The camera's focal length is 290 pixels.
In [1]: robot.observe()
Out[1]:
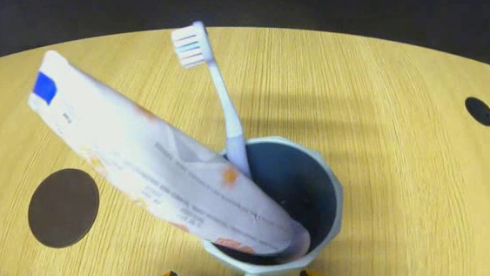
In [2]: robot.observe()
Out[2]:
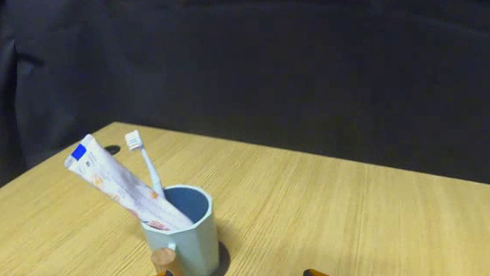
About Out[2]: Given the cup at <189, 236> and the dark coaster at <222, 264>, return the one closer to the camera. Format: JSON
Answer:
{"answer": "cup"}
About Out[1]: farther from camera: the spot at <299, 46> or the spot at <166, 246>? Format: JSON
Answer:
{"answer": "spot at <299, 46>"}
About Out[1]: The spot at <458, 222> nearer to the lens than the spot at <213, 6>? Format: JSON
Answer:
{"answer": true}
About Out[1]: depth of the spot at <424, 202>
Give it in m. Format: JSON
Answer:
{"answer_m": 0.224}
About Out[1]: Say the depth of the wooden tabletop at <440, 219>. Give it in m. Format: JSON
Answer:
{"answer_m": 0.212}
